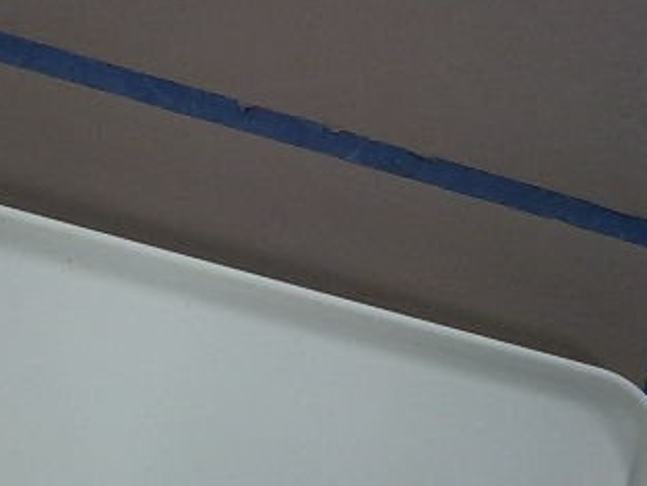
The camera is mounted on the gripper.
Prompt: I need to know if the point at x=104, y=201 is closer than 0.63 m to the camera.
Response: Yes

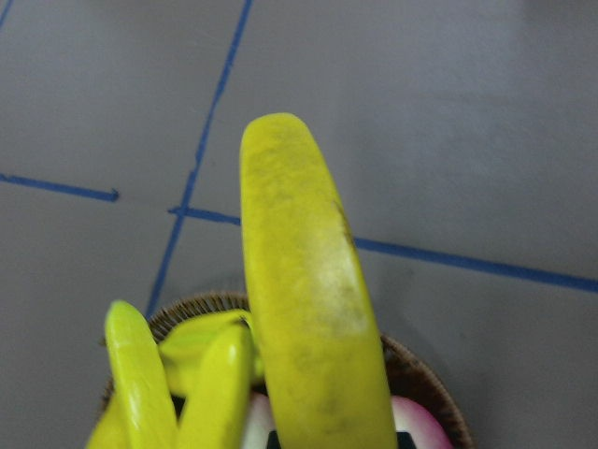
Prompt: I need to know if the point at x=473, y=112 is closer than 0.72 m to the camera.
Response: Yes

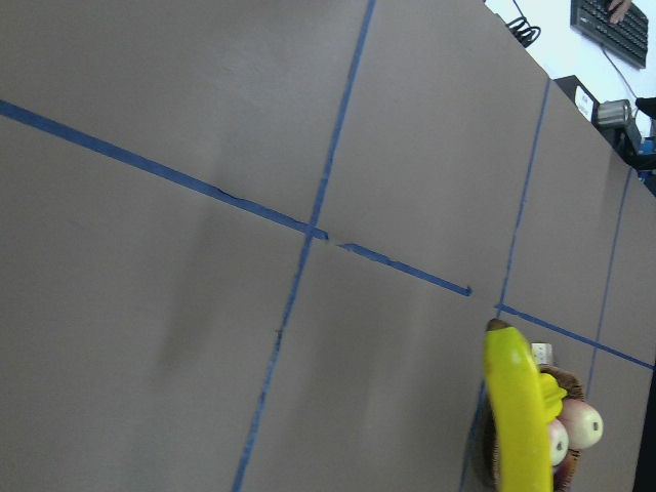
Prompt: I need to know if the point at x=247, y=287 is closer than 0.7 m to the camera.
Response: Yes

